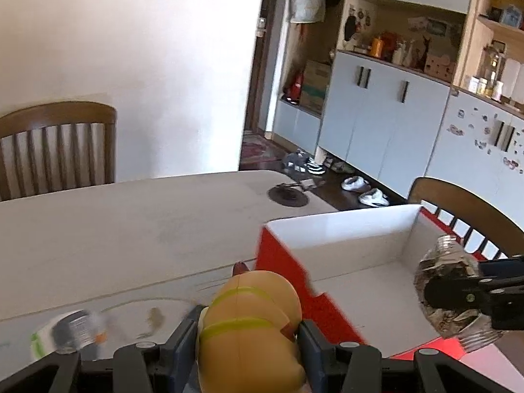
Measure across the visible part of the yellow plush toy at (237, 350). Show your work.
True size: about 3.6 cm
Endpoints: (197, 355), (295, 344)
Size in pixels = sqrt((295 - 197)^2 + (355 - 344)^2) = 99 px
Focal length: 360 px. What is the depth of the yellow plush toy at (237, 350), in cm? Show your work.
Depth = focal length * true size / size in pixels = 360 * 3.6 / 99 = 13.1 cm
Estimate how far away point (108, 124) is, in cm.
110.7
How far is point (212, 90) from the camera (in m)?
1.32
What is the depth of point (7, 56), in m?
0.86
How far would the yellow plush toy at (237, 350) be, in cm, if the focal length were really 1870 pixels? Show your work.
Depth = focal length * true size / size in pixels = 1870 * 3.6 / 99 = 68.0 cm
